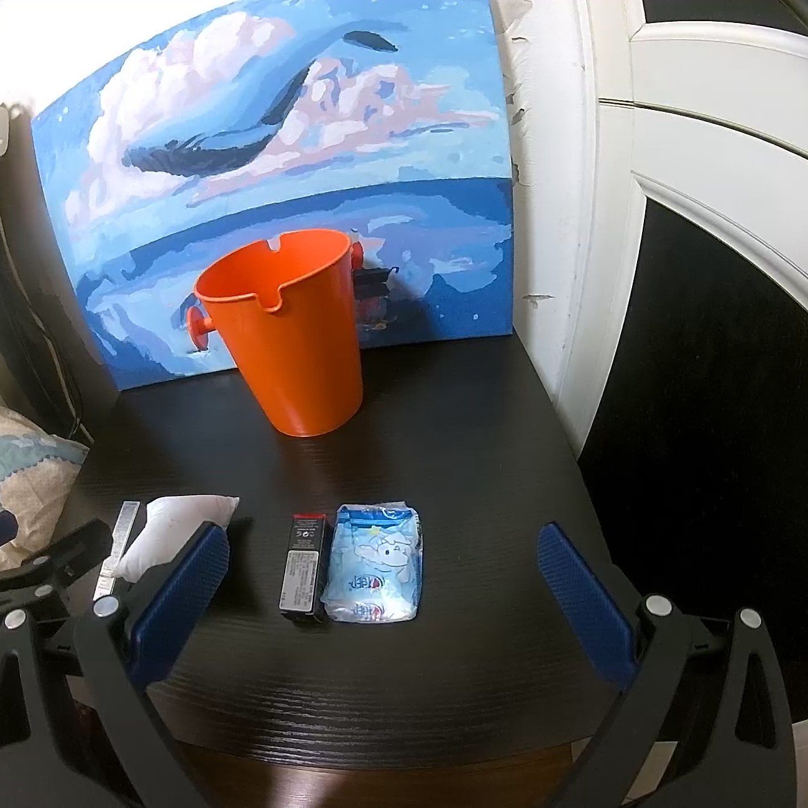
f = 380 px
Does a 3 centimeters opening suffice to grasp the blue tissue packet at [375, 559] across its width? No.
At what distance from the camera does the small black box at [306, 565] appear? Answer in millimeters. 219 millimeters.
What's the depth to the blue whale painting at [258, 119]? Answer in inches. 9.4 inches.
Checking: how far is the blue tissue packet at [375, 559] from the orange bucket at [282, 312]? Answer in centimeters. 16.2 centimeters.
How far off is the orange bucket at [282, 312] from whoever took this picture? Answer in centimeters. 22.5 centimeters.
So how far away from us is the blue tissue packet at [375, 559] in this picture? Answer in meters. 0.223 meters.
